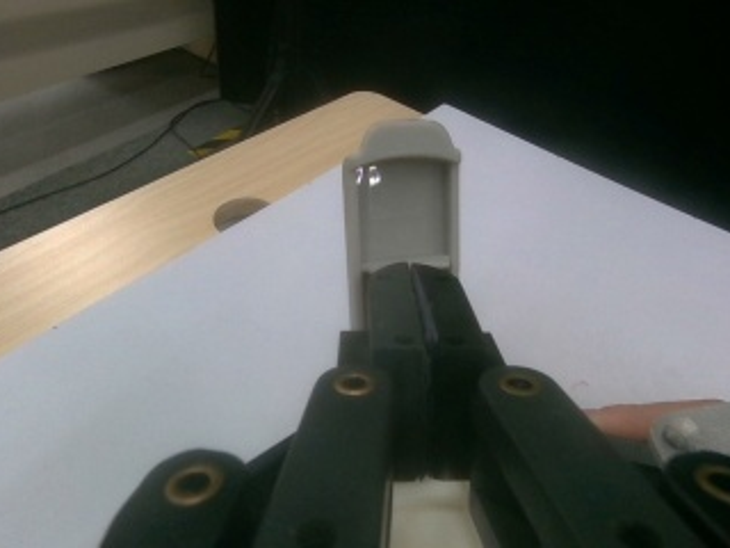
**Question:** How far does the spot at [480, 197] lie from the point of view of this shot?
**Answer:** 39.9 centimetres

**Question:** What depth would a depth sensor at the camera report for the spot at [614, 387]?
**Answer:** 28.4 centimetres

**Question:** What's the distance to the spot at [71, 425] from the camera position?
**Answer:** 23.4 centimetres

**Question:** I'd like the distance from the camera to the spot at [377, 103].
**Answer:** 53.1 centimetres

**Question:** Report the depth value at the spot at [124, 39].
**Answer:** 135.4 centimetres

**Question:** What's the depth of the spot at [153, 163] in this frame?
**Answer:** 148.5 centimetres

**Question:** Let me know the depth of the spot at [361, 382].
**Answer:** 7.2 centimetres

